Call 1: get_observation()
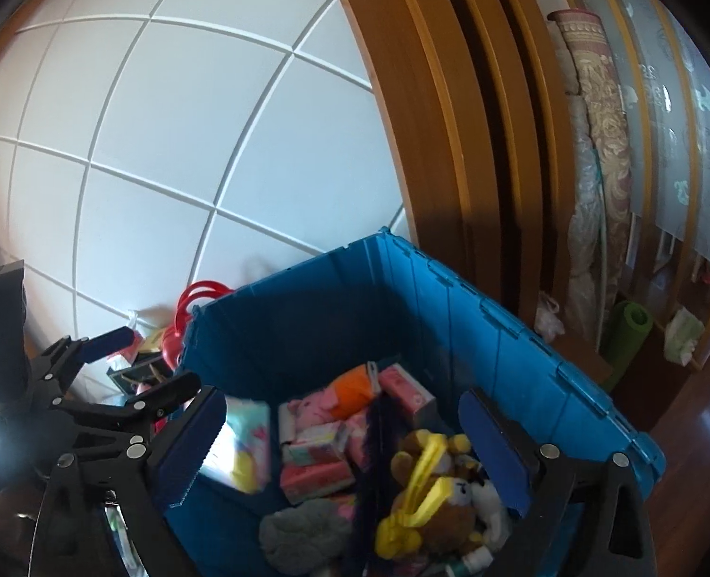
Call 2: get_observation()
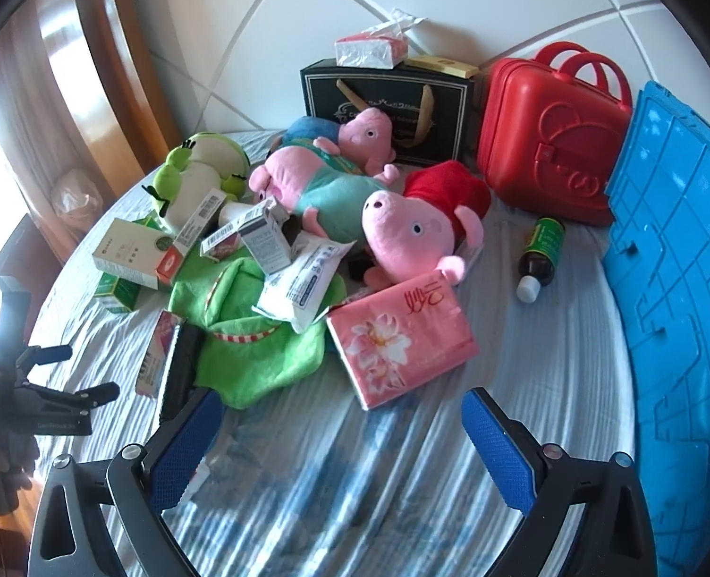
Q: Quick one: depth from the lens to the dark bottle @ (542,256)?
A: 29.9 cm.
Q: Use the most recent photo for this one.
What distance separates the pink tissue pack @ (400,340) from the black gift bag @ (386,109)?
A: 37.5 cm.
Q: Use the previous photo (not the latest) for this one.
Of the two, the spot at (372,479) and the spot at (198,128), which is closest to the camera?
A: The spot at (372,479).
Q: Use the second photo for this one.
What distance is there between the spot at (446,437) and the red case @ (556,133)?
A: 38.7 cm.
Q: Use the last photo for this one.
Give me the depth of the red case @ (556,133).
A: 27.3 cm.
